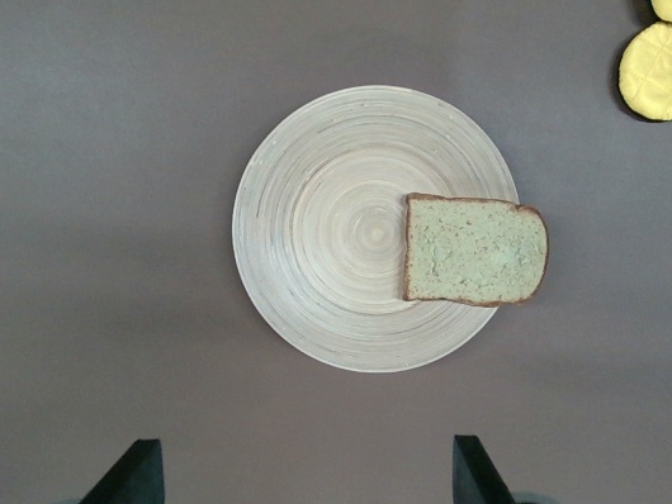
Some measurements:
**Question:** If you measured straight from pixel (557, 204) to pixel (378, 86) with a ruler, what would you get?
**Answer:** They're about 23.5 cm apart.

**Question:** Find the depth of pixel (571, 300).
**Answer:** About 55.1 cm from the camera.

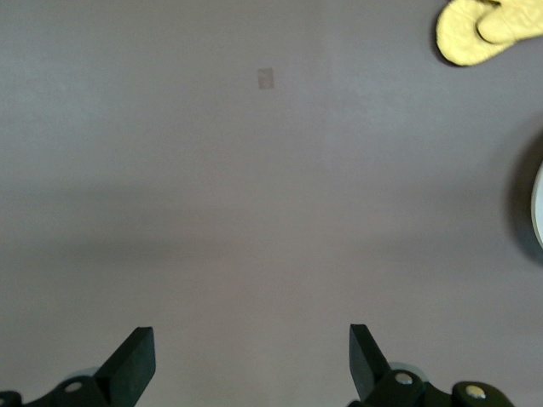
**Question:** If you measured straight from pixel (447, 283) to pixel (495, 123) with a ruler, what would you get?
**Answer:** They're about 28.5 cm apart.

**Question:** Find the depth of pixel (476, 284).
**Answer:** About 59.5 cm from the camera.

